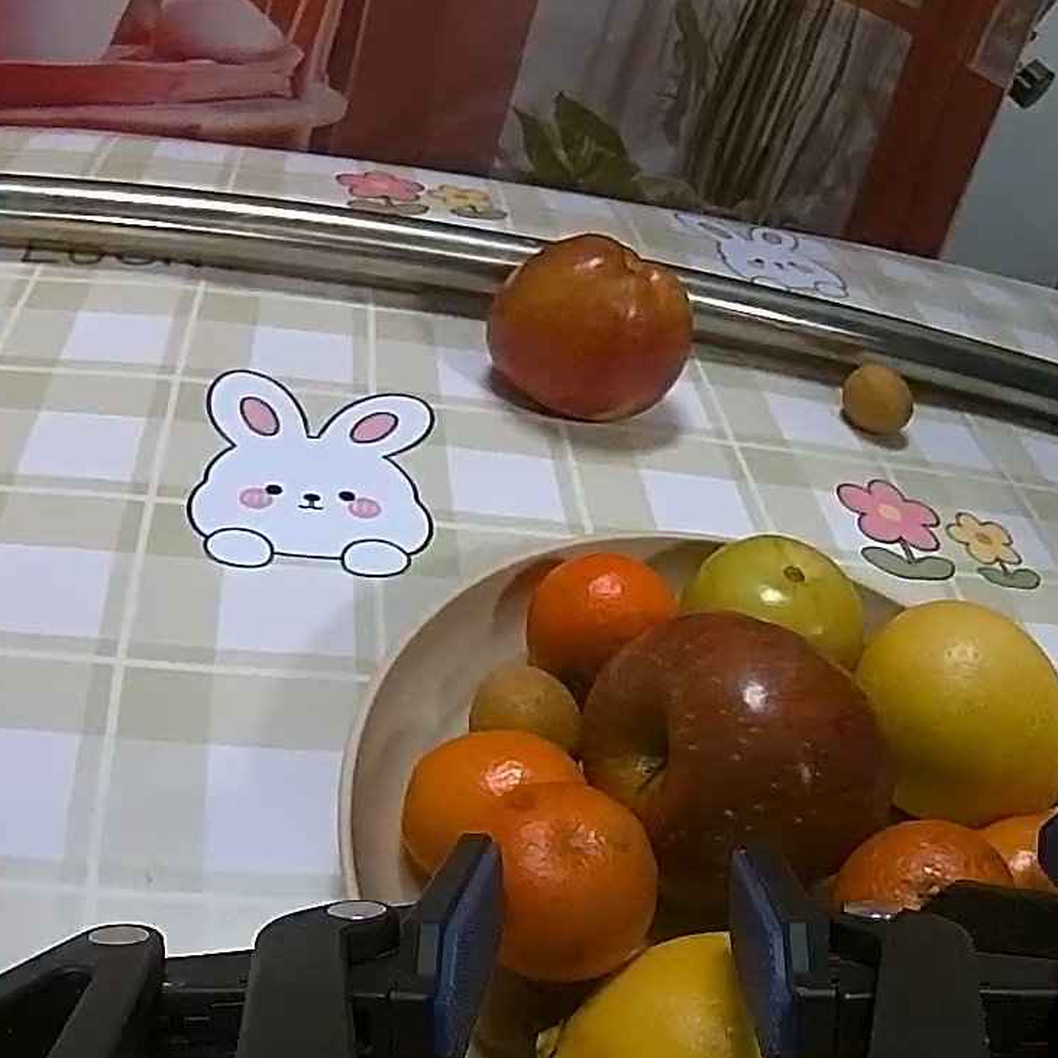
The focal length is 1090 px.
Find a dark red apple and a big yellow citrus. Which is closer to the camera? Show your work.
Dark red apple: pixel (733, 735), depth ≈ 20.0 cm
Big yellow citrus: pixel (964, 714), depth ≈ 24.1 cm
Compare the depths: 20.0 < 24.1
Answer: dark red apple
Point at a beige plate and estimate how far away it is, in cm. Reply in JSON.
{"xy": [400, 699], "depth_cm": 23.0}
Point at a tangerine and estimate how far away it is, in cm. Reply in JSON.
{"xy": [578, 880], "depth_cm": 17.3}
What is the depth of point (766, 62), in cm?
69.7
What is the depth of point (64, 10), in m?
0.537
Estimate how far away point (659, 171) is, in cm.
74.7
